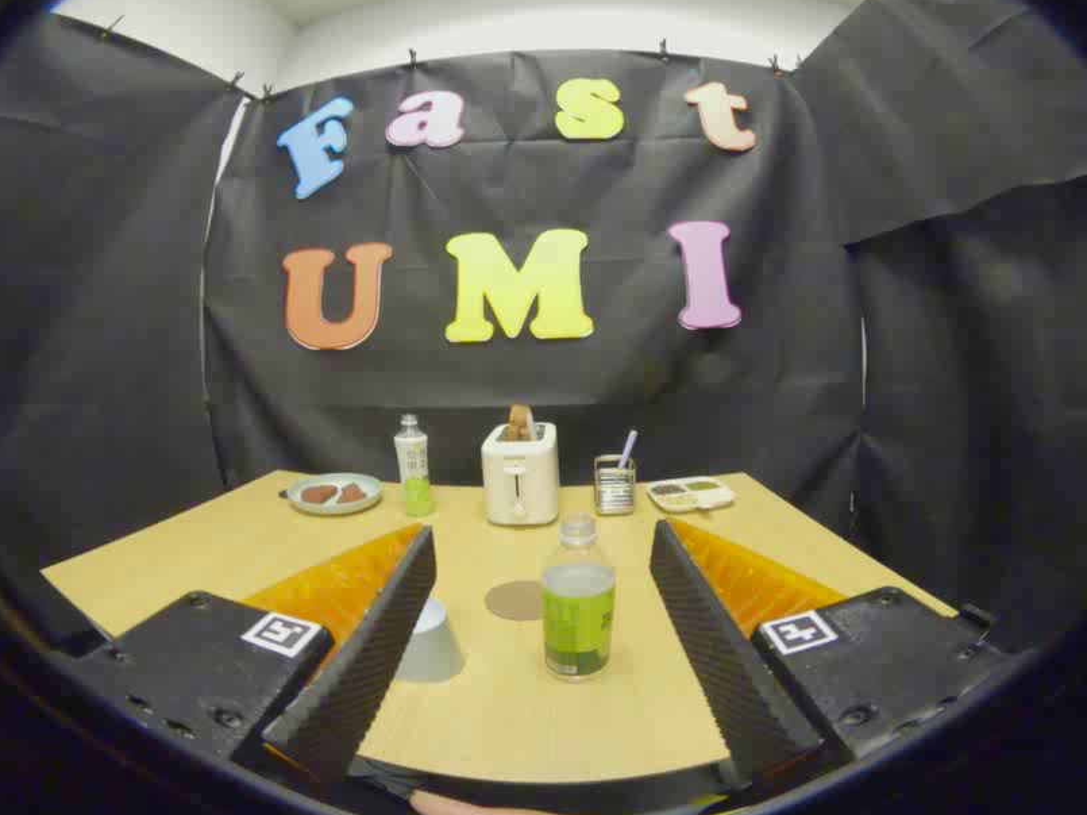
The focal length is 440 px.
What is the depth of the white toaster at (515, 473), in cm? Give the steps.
Actual span ≈ 12.3 cm
Edges: (484, 473), (558, 473)
Span in pixels = 558 - 484 = 74 px
Distance from the camera = focal length × actual span / span in pixels = 440 × 12.3 / 74 = 73.1 cm
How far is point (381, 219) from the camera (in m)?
1.029
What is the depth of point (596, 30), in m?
1.099
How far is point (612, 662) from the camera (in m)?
0.296
